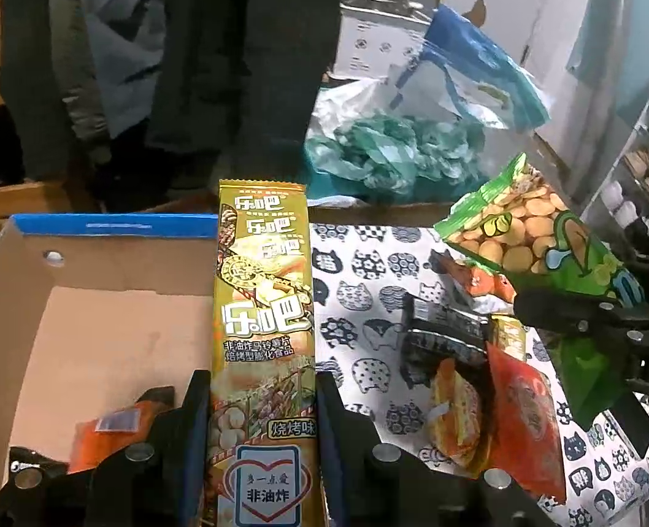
Input: Checking: how far is the orange snack pack at (115, 435) from my camera right now?
Output: Along the camera's viewing axis, the orange snack pack at (115, 435) is 20.9 cm out.
Input: Check if the open cardboard box at (17, 300) is closer to camera than the point at (256, 462).
Output: Nope
Input: Roughly how far is the point at (242, 421) from the black pack at (446, 337) in the actual scene?
Output: In the real scene, the point at (242, 421) and the black pack at (446, 337) are separated by 30.8 cm, point to point.
